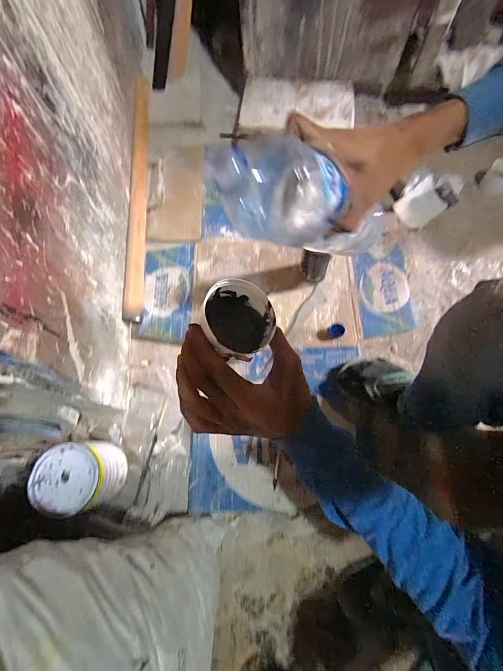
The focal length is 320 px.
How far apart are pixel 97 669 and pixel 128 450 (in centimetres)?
35.9

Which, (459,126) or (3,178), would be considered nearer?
(459,126)

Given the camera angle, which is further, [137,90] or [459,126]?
[137,90]

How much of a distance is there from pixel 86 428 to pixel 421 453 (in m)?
0.625

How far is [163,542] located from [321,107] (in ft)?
3.271

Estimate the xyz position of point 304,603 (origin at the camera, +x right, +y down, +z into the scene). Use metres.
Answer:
(0.092, 0.460, 0.546)

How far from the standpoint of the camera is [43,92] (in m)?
0.455

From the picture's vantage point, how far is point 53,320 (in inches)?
17.16

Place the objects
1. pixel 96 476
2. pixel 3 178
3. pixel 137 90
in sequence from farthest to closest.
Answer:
1. pixel 137 90
2. pixel 96 476
3. pixel 3 178

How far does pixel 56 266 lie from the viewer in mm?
455

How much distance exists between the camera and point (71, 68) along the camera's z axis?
0.538 m

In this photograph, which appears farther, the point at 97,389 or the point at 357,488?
the point at 97,389

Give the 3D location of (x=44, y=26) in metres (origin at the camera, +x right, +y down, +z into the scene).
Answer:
(-0.304, -0.453, 0.467)

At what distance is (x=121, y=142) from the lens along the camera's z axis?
733 millimetres

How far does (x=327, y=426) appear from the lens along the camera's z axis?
23.40 inches

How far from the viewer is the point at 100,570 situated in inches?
14.57

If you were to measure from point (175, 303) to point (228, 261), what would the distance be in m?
0.159

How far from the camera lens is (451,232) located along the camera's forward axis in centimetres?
79.0

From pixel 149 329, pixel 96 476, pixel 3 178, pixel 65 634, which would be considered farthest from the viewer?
pixel 149 329

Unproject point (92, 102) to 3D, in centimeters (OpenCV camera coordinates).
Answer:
(-30.3, -44.5, 60.8)

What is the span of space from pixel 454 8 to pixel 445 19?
2.1 cm

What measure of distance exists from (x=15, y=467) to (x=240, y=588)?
44.3 centimetres

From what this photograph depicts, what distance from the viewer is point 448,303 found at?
0.720m
